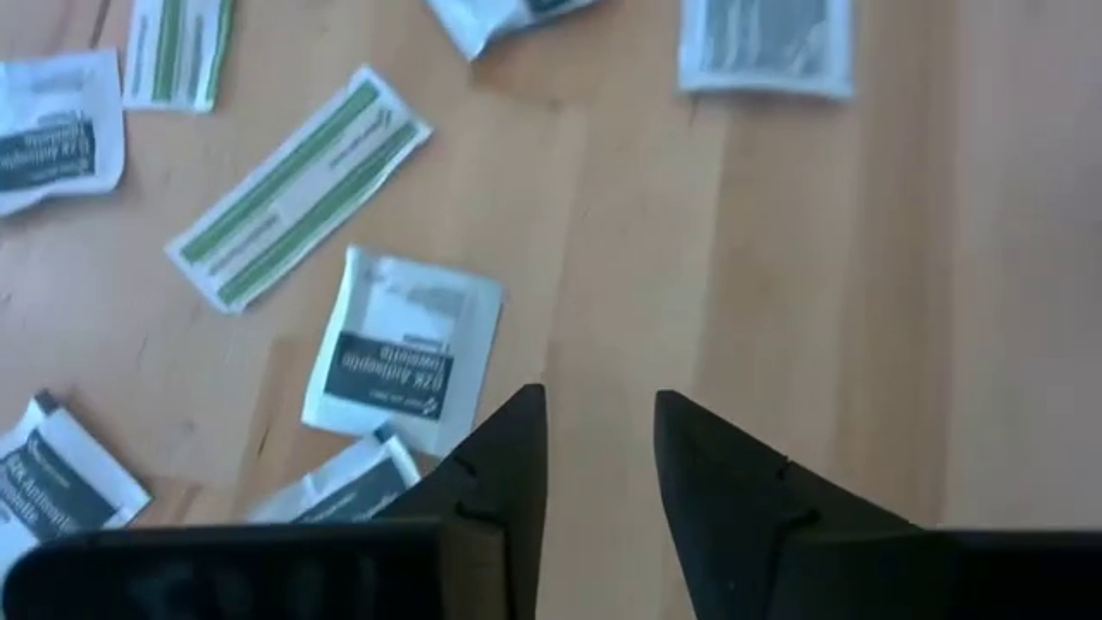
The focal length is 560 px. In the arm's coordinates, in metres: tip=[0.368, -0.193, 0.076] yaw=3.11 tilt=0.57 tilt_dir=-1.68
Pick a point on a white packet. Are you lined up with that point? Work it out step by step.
White packet: at (62, 138)
Where the gripper would land: (580, 421)
Offset right in the picture ≈ -0.174 m
Offset up in the picture ≈ 0.094 m
Picture right, in the arm's axes = (cos(yaw), sin(yaw)) = (cos(3.11), sin(3.11)) = (-1.000, 0.032)
Picture up, in the arm's axes = (-sin(yaw), cos(yaw)) = (-0.032, -1.000)
Move = offset right × picture right + offset up × picture up = -0.174 × (-1.000, 0.032) + 0.094 × (-0.032, -1.000) = (0.171, -0.100) m
New position = tip + move = (0.368, -0.193) + (0.171, -0.100) = (0.539, -0.293) m
Length of the move = √(0.171² + (-0.100)²) = 0.198 m
Lined up (within 0.02 m)? 0.198 ≥ 0.02, so no
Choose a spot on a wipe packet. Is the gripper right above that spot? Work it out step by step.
Wipe packet: at (328, 171)
Where the gripper would land: (580, 421)
Offset right in the picture ≈ -0.084 m
Offset up in the picture ≈ 0.081 m
Picture right, in the arm's axes = (cos(yaw), sin(yaw)) = (cos(3.11), sin(3.11)) = (-1.000, 0.032)
Picture up, in the arm's axes = (-sin(yaw), cos(yaw)) = (-0.032, -1.000)
Move = offset right × picture right + offset up × picture up = -0.084 × (-1.000, 0.032) + 0.081 × (-0.032, -1.000) = (0.081, -0.084) m
New position = tip + move = (0.368, -0.193) + (0.081, -0.084) = (0.449, -0.277) m
Length of the move = √(0.081² + (-0.084)²) = 0.117 m
Lined up (within 0.02 m)? 0.117 ≥ 0.02, so no
